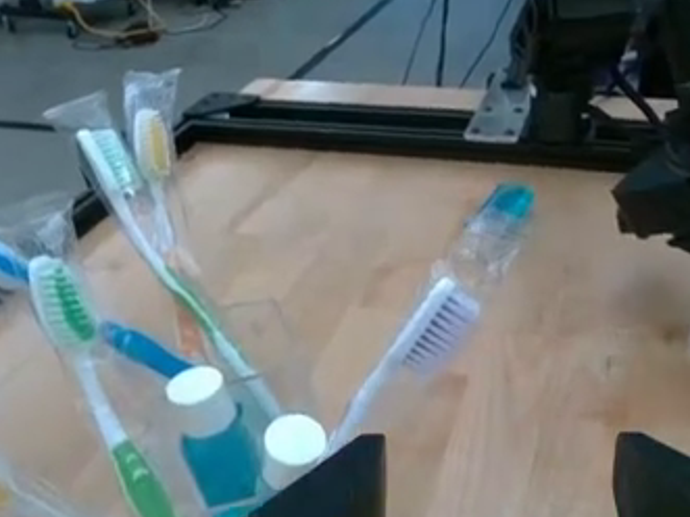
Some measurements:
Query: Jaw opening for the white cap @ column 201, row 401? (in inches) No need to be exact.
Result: Around 1in, I'd say.
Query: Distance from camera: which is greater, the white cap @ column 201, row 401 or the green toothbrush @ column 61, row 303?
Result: Probably the white cap.
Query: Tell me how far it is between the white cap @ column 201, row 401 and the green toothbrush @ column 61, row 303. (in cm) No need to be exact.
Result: roughly 7cm
